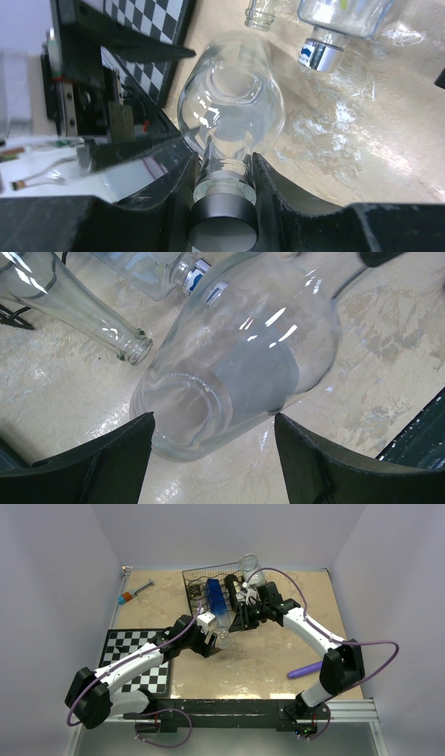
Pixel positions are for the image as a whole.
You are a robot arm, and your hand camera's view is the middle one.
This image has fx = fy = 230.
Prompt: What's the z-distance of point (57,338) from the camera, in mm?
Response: 229

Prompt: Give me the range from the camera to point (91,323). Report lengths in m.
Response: 0.184

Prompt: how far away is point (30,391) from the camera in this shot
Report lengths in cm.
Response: 22.5

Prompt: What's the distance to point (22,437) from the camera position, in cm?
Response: 22.4

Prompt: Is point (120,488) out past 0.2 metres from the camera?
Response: no

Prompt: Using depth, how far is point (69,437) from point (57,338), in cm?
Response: 10.4

